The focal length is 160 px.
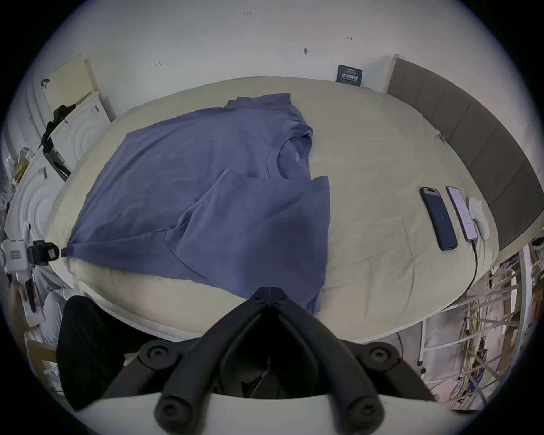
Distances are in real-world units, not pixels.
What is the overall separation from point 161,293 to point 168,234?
89 mm

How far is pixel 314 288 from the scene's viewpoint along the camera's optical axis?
6.91 inches

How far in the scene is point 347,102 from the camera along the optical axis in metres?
0.475

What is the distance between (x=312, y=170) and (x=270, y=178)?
0.083 m

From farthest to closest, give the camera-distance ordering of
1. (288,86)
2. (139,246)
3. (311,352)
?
(288,86) > (139,246) > (311,352)

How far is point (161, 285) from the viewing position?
18.7cm

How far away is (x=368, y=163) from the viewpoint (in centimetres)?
29.2

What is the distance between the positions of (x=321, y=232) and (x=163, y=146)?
17.13 inches

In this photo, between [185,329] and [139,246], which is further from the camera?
[139,246]

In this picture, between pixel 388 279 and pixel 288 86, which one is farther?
pixel 288 86

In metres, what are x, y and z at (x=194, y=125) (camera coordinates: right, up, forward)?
(-0.221, 0.263, 0.378)

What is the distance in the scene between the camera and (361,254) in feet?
0.666

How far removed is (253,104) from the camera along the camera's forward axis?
15.89 inches

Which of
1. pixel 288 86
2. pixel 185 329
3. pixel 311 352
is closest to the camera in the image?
pixel 311 352

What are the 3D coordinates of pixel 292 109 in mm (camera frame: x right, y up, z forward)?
(58, 308, 391)

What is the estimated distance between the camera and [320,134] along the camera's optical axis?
338 mm

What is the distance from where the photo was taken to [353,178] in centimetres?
27.2

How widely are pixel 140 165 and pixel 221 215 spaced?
12.02 inches

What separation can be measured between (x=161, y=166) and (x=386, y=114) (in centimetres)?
75.6

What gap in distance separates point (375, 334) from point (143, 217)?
41.2 centimetres

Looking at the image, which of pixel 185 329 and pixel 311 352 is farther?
pixel 185 329

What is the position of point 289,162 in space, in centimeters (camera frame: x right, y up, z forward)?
(3.3, 10.1, 28.3)

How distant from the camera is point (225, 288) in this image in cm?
18.2
